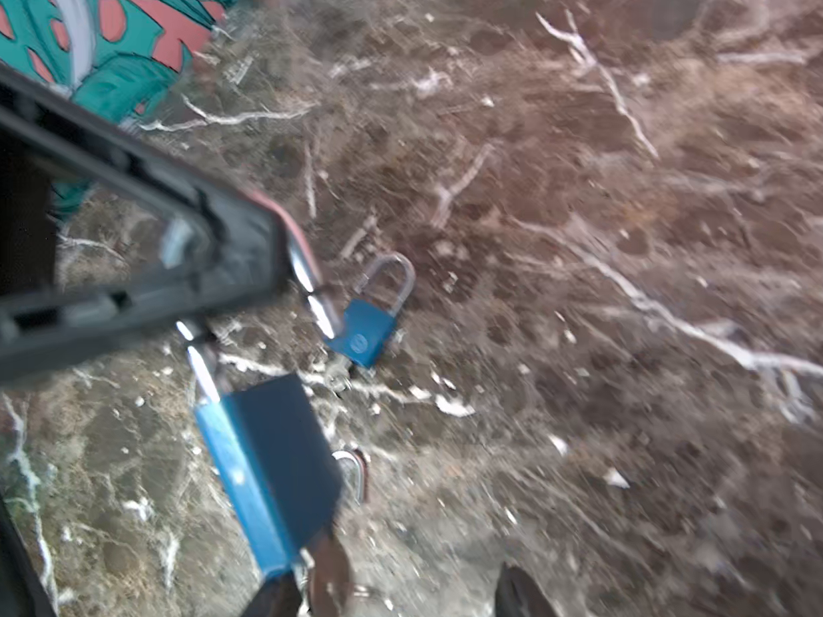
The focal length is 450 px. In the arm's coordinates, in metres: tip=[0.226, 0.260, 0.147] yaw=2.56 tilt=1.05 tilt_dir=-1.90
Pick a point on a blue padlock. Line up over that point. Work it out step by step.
Blue padlock: at (272, 468)
Going straight down, the gripper lands at: (508, 605)
Offset right in the picture ≈ -0.013 m
Offset up in the picture ≈ 0.019 m
Picture right, in the arm's axes = (cos(yaw), sin(yaw)) = (cos(2.56), sin(2.56)) = (-0.836, 0.549)
Picture up, in the arm's axes = (-sin(yaw), cos(yaw)) = (-0.549, -0.836)
Move = offset right × picture right + offset up × picture up = -0.013 × (-0.836, 0.549) + 0.019 × (-0.549, -0.836) = (0.000, -0.023) m
Goal = tip + move = (0.226, 0.260) + (0.000, -0.023) = (0.226, 0.237) m
Length of the move = √(0.000² + (-0.023)²) = 0.023 m
Lined up before moving (within 0.02 m)? 0.023 ≥ 0.02, so no
